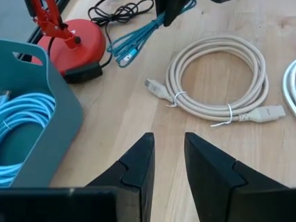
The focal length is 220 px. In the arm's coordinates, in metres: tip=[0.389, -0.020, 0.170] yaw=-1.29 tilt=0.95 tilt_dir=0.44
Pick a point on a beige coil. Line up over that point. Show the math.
Beige coil: pixel (220, 79)
Where the gripper would land: (191, 200)
Gap right in the image ≈ 0.061 m
Gap up in the image ≈ 0.161 m
Image right, in the arm's axes = (cos(yaw), sin(yaw)) = (cos(-1.29), sin(-1.29)) = (0.277, -0.961)
Image up, in the arm's axes = (-sin(yaw), cos(yaw)) = (0.961, 0.277)
Move = gap right * image right + gap up * image up = 0.061 * (0.277, -0.961) + 0.161 * (0.961, 0.277) = (0.172, -0.014) m
New position = tip + move = (0.389, -0.020) + (0.172, -0.014) = (0.561, -0.034) m
Distance to move = sqrt(0.172^2 + (-0.014)^2) = 0.173 m
Lined up before the move (within 0.02 m)? 0.173 >= 0.02, so no
